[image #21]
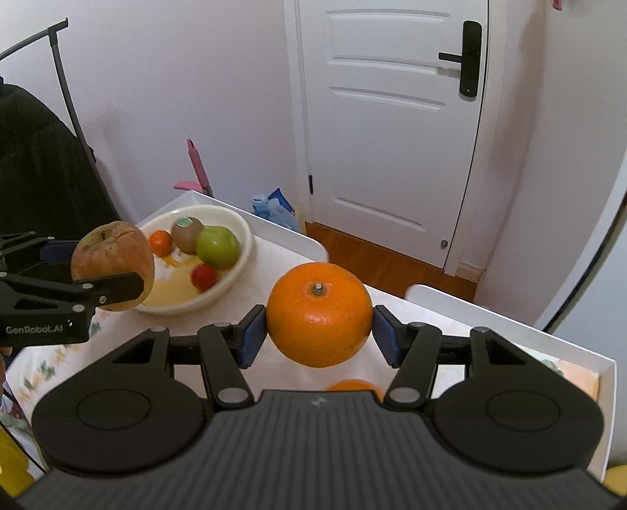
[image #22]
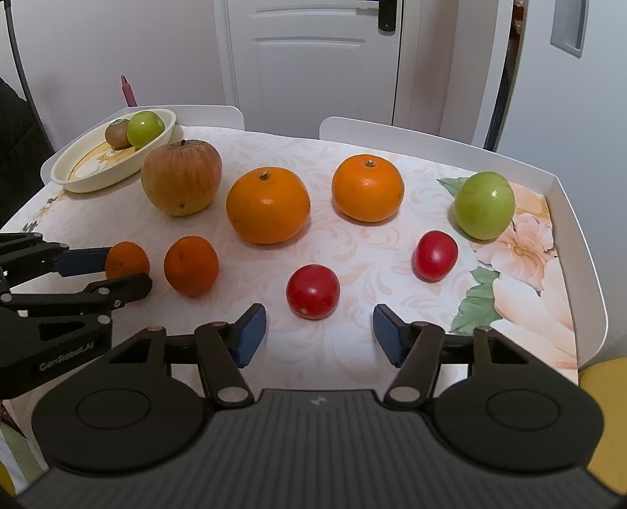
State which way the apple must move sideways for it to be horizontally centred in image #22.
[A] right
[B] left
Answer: A
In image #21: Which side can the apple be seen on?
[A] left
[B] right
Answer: A
